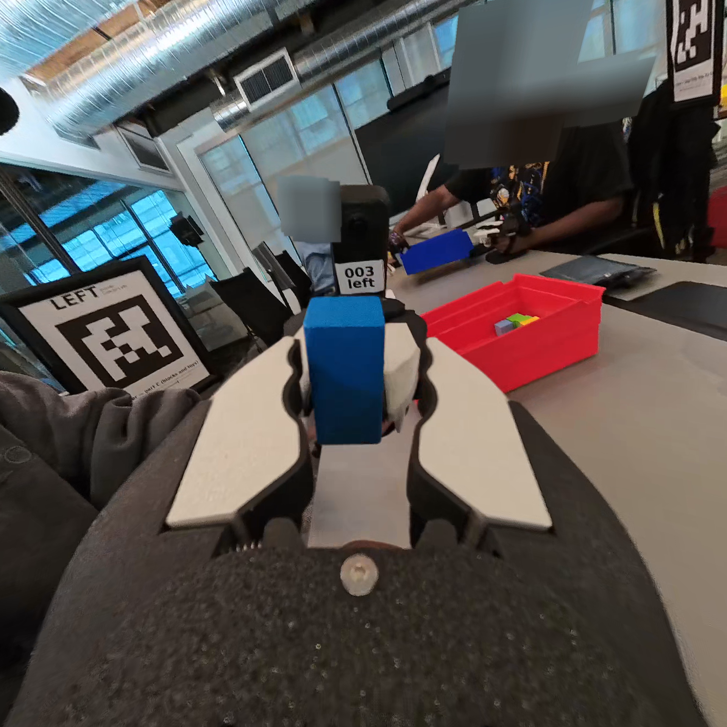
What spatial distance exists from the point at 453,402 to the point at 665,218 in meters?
1.591

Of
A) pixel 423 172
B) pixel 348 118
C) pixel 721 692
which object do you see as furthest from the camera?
pixel 348 118

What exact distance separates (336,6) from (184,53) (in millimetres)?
2049

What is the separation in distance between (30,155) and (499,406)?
388.1 centimetres

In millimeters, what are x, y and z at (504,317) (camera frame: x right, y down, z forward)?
(289, -93, 623)

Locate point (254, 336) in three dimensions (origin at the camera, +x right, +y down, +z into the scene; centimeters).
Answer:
(-165.2, -40.9, 461.2)

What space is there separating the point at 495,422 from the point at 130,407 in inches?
18.70

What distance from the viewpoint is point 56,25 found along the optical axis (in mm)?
1953

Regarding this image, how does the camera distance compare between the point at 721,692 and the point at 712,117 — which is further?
the point at 712,117

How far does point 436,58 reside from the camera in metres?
3.892

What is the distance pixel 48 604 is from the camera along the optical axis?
0.969ft

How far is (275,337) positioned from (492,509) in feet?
4.521

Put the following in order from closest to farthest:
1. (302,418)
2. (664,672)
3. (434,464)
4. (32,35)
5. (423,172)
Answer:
(664,672), (434,464), (302,418), (32,35), (423,172)

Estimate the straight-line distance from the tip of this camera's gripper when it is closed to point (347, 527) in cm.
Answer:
31.2

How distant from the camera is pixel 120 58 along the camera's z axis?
96.13 inches

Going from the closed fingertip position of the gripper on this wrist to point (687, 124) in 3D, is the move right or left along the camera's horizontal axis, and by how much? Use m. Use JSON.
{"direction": "right", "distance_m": 0.993}

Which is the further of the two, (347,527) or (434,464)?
(347,527)

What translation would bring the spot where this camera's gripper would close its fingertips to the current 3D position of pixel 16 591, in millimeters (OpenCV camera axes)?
(-320, 220, 138)

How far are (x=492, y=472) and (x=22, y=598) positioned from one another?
0.450 metres

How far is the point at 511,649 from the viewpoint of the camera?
42 millimetres

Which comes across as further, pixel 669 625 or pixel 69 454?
pixel 69 454

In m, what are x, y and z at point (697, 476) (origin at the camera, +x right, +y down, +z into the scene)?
(0.297, 0.101, 0.271)

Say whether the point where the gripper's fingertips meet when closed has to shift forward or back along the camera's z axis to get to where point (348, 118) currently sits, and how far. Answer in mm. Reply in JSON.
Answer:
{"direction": "forward", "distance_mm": 4160}

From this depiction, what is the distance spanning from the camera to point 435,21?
12.336ft

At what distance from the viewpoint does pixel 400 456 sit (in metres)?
0.443

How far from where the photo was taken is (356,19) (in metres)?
3.500

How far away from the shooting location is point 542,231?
3.543ft
